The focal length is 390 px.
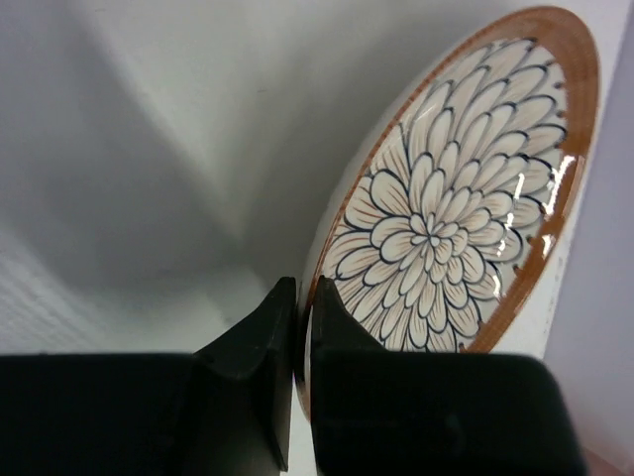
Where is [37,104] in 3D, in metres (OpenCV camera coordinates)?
(-0.071, -0.035, 0.097)

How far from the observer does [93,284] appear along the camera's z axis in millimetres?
124

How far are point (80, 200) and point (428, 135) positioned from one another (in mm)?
137

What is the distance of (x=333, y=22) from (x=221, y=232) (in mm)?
87

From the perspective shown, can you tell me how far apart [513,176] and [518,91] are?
0.050 m

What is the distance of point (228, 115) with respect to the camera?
12.9 centimetres

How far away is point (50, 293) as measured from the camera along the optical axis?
0.117 meters

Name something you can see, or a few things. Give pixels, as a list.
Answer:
- brown-white floral plate (446, 198)

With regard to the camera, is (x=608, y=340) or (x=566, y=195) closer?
(x=566, y=195)

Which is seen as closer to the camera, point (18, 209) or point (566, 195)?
point (18, 209)

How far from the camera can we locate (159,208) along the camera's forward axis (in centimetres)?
12.7

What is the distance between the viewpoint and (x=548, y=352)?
1.729ft

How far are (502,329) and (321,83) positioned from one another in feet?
0.645

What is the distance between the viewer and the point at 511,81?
0.184 metres

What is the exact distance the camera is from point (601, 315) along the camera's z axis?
1.360ft

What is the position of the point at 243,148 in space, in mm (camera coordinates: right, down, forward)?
(-27, -33, 137)

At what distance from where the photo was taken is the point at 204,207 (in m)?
0.137

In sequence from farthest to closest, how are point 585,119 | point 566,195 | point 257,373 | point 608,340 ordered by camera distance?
point 608,340, point 566,195, point 585,119, point 257,373
